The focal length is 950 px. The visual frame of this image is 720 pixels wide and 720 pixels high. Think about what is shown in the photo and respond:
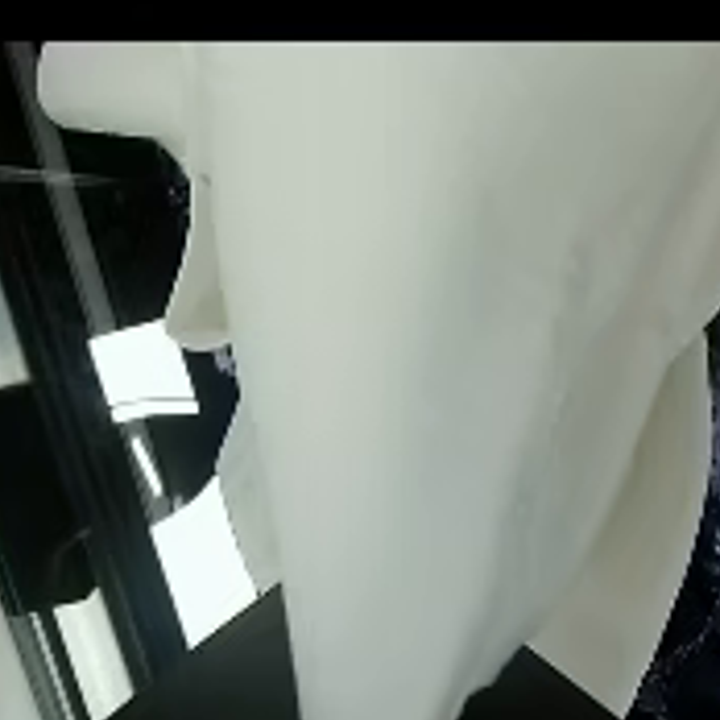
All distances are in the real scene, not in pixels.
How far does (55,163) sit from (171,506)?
0.515ft

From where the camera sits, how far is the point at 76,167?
40.0 cm

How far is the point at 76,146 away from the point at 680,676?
0.375 meters

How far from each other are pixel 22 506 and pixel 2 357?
0.228 ft

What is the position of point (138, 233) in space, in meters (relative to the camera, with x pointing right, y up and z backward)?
(-0.094, 0.054, -0.403)

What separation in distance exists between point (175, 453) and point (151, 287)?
0.244 ft

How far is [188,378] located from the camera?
1.356ft

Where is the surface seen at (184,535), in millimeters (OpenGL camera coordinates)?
(-80, -80, -426)

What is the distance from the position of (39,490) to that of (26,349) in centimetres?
6.5

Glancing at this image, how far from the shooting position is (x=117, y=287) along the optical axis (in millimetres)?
407

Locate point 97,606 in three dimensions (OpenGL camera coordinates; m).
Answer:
(-0.123, -0.115, -0.431)

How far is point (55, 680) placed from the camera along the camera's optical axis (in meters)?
0.436

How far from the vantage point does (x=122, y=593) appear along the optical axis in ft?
1.412

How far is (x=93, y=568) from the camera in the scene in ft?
1.405

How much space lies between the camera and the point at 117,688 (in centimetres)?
43.8

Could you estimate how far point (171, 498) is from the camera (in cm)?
42.3

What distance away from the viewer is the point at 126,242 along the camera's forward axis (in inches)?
15.91
